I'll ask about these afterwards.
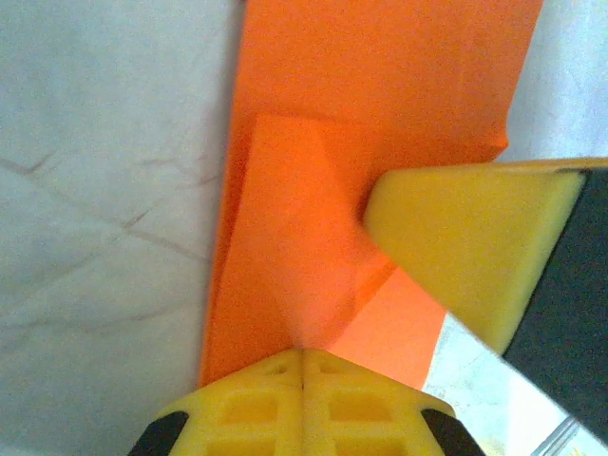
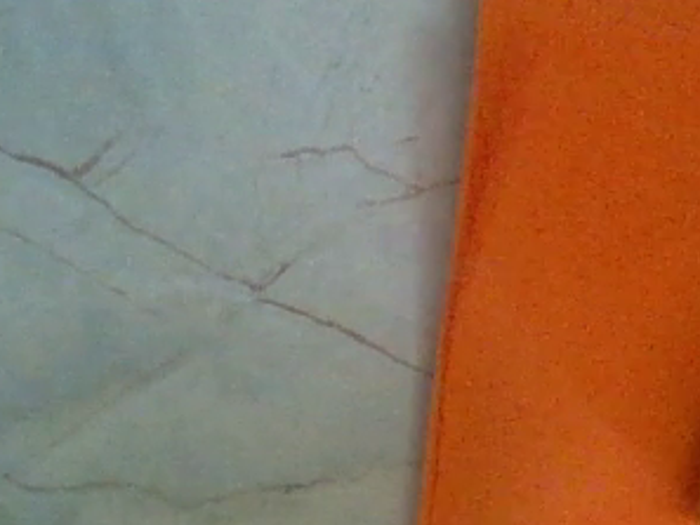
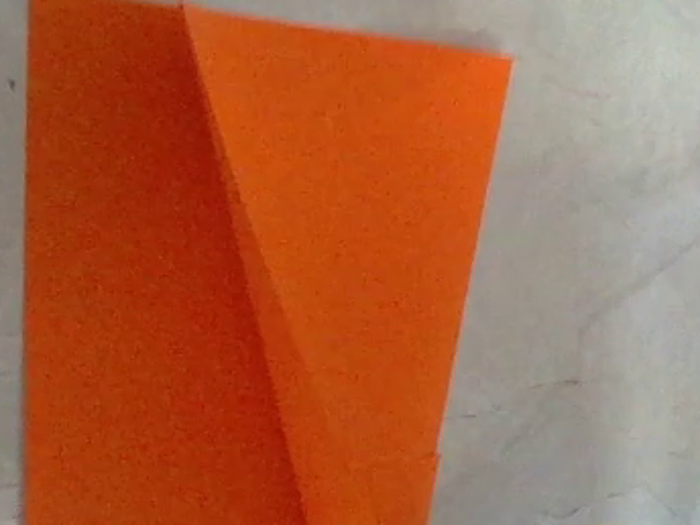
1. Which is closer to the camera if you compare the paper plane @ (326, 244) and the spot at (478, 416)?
The paper plane @ (326, 244), it seems.
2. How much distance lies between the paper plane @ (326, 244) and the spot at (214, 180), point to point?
2.8cm or so.
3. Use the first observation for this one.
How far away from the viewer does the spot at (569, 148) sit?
16.3cm.
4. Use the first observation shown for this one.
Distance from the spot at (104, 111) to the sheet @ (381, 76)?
Somewhere around 5.6cm.
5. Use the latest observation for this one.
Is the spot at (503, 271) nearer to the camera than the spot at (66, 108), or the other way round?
Pretty sure it's the spot at (66, 108).
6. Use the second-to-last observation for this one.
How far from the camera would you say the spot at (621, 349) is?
It's 8.4cm away.
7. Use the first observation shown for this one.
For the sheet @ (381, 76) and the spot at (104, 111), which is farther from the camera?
I'd go with the sheet @ (381, 76).
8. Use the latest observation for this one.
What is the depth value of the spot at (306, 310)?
16.2cm from the camera.
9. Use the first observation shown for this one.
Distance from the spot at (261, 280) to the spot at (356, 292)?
They're about 3.2cm apart.
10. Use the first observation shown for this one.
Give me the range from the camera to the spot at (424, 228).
The camera is 7.6cm from the spot at (424, 228).
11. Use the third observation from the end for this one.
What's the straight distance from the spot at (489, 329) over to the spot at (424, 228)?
Around 2.2cm.
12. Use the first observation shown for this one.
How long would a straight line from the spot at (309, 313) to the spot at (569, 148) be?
Close to 14.8cm.
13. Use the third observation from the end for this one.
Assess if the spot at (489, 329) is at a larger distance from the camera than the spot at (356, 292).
No.
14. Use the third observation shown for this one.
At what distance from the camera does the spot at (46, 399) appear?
Approximately 13.6cm.
